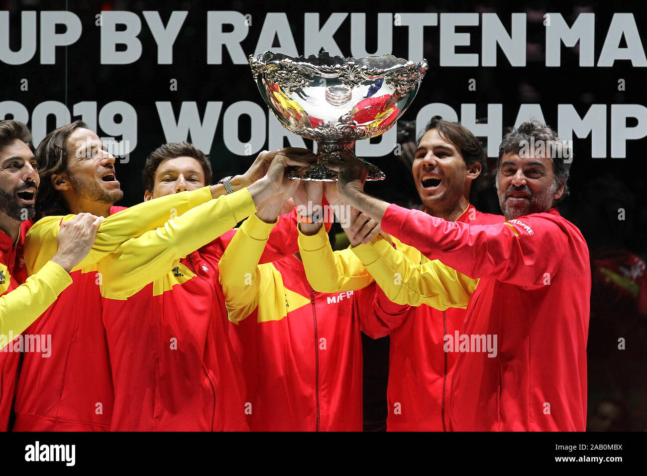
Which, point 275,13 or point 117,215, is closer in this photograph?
point 117,215

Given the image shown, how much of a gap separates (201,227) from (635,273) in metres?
2.91

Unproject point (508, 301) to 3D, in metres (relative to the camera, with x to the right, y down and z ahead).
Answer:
(0.92, 0.32, 3.50)

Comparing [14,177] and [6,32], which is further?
[6,32]

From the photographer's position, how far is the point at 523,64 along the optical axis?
4.58m

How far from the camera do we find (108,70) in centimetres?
455

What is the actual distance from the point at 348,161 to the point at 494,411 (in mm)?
1431

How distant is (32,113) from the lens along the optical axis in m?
4.50

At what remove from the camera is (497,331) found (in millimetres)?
3471

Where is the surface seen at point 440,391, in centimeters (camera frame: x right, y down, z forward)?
(65, 85, 391)

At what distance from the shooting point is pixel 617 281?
4.65 m

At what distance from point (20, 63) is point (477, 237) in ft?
10.3

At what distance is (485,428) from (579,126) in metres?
2.17

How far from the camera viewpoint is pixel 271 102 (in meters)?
3.46

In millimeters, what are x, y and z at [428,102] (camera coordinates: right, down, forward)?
(683, -876, 4566)

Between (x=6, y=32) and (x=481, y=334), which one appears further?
(x=6, y=32)

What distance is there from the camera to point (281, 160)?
358 centimetres

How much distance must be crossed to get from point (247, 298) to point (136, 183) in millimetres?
1245

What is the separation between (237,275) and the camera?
12.2 ft

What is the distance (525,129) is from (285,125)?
125 cm

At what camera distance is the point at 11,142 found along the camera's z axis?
3719 mm
